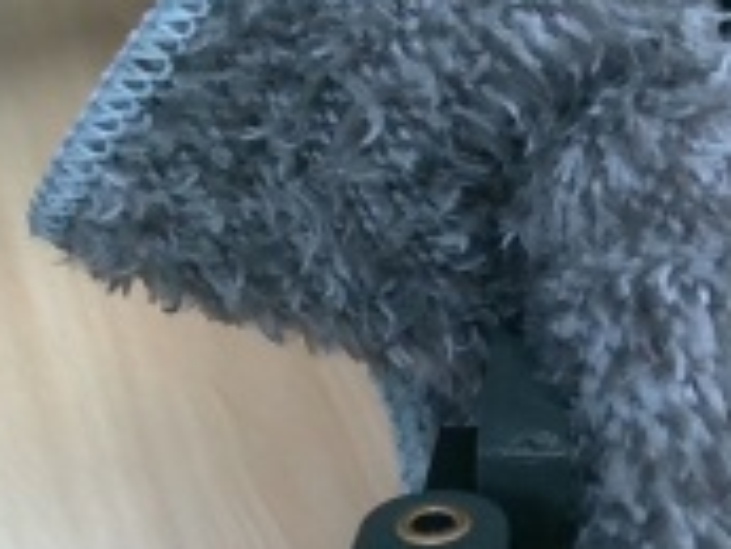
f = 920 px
When the grey cloth at x=521, y=242 and the surface at x=289, y=432 are compared by distance to the camera, the closer is the grey cloth at x=521, y=242.
The surface at x=627, y=242 lies at roughly 8.2 cm from the camera.
The distance between the lens and the surface at x=352, y=517 is 19.6 cm.
The surface at x=145, y=513 appears at a camera distance of 21.1 cm.
In this image, the depth of the surface at x=285, y=466 is roughly 20.8 cm.
Measured from the camera, the surface at x=695, y=35 is 8.6 cm away.
distance from the surface at x=352, y=517 to the grey cloth at x=521, y=242 is roughly 12.0 cm
From where the picture was taken, the surface at x=640, y=297 is about 7.9 cm away.
